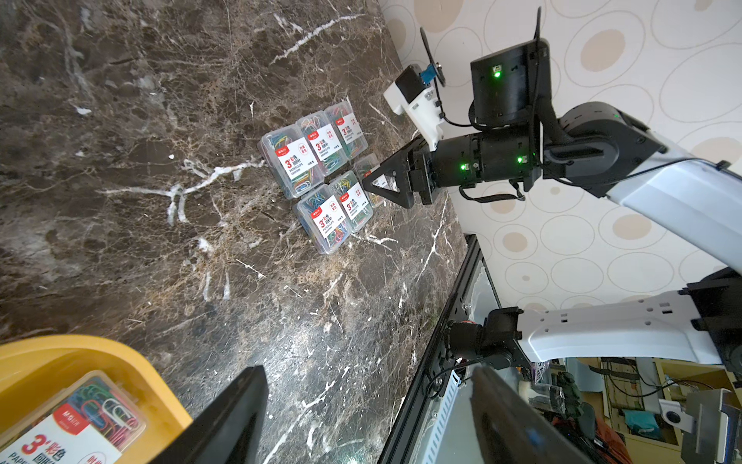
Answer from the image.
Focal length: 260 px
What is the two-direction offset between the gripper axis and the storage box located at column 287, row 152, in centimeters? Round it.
Move the gripper 9 cm left and 3 cm up.
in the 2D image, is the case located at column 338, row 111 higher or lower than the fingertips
In the 2D image, the case located at column 338, row 111 appears higher than the fingertips.
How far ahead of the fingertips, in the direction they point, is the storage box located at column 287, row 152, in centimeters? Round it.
Something like 23 cm.
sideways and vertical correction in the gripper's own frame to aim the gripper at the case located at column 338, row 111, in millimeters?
The sideways and vertical offset from the gripper's axis to the case located at column 338, row 111 is 40 mm left and 64 mm up.
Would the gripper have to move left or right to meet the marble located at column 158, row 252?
The answer is left.
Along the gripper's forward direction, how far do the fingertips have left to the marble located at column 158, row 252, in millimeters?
119 mm more.
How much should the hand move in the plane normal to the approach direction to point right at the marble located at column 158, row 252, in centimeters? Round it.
Aligning the claw with the marble located at column 158, row 252 in gripper coordinates takes 17 cm left and 2 cm down.
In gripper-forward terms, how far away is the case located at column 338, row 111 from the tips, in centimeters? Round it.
33 cm.
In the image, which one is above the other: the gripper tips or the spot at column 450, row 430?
The gripper tips appear above the spot at column 450, row 430 in the image.
